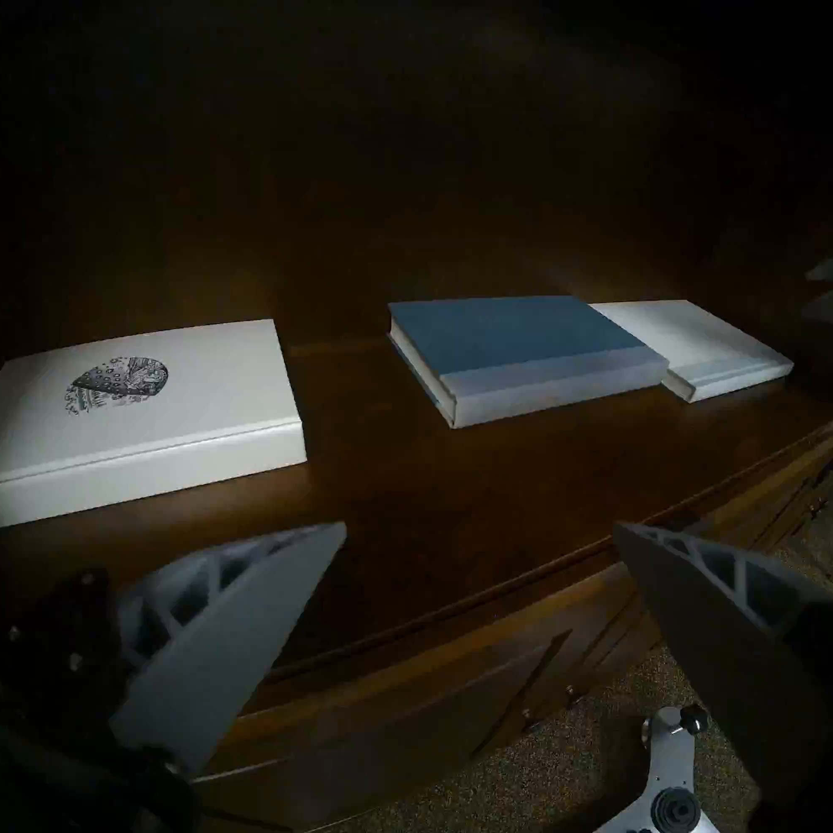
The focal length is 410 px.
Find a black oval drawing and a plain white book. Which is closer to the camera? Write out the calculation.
Black oval drawing: pixel (125, 380), depth ≈ 25.0 cm
Plain white book: pixel (692, 342), depth ≈ 48.0 cm
Depths: 25.0 < 48.0
Closer to the camera: black oval drawing
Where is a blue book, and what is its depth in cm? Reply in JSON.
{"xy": [517, 349], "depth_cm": 36.4}
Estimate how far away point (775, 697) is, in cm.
5.1
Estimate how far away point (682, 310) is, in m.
0.573
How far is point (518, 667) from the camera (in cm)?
27.7
